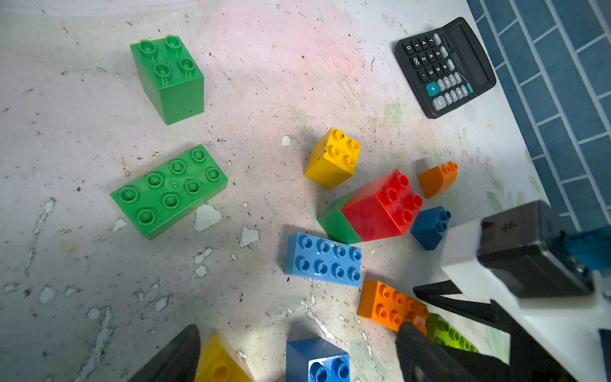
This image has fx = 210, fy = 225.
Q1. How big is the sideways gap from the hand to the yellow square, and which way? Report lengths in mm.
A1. Roughly 29 millimetres to the right.

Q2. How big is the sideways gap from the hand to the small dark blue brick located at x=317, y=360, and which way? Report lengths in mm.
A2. Roughly 12 millimetres to the right.

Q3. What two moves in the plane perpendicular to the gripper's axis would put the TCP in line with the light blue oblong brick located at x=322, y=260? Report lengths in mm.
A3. It's 19 millimetres to the right and 27 millimetres down in the gripper's frame.

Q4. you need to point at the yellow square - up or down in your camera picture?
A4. Move the hand up.

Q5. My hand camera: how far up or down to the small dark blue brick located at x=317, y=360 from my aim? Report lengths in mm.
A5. Move 56 millimetres down.

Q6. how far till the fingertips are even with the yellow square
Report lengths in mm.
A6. About 112 millimetres.

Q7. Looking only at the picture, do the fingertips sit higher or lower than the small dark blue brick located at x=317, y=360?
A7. In the picture, the fingertips appear higher than the small dark blue brick located at x=317, y=360.

